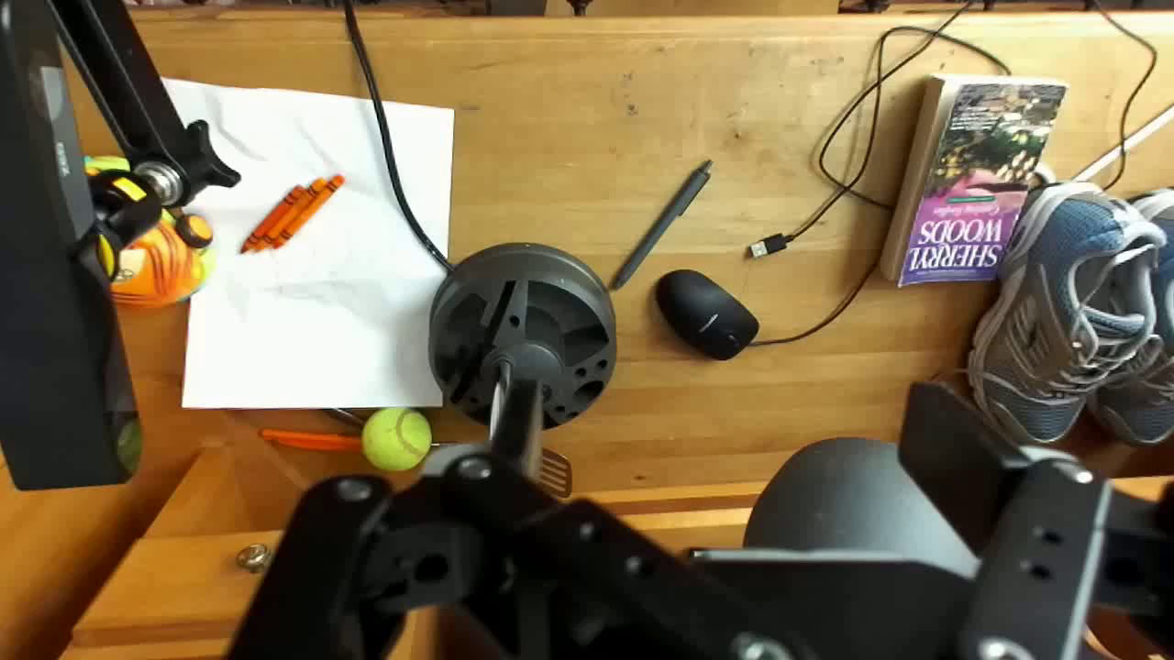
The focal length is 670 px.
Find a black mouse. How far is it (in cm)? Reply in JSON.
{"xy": [704, 313], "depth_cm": 60.8}
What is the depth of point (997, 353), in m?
0.64
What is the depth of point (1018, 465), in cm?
12.3
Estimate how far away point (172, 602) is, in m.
0.46
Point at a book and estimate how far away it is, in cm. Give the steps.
Location: (977, 179)
Endpoints: (946, 282), (998, 76)
Apparent size = sqrt((998 - 946)^2 + (282 - 76)^2) = 212 px
Physical size ≈ 17.2 cm
Depth = focal length * physical size / apparent size = 670 * 17.2 / 212 = 54.4 cm
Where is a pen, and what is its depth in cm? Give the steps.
Location: (661, 225)
Endpoints: (615, 289), (711, 161)
Apparent size = sqrt((711 - 615)^2 + (289 - 161)^2) = 160 px
Physical size ≈ 14.0 cm
Depth = focal length * physical size / apparent size = 670 * 14.0 / 160 = 58.6 cm
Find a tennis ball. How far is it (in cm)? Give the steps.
Location: (395, 439)
Endpoints: (360, 440), (432, 440)
Apparent size = 432 - 360 = 72 px
Physical size ≈ 6.4 cm
Depth = focal length * physical size / apparent size = 670 * 6.4 / 72 = 59.6 cm
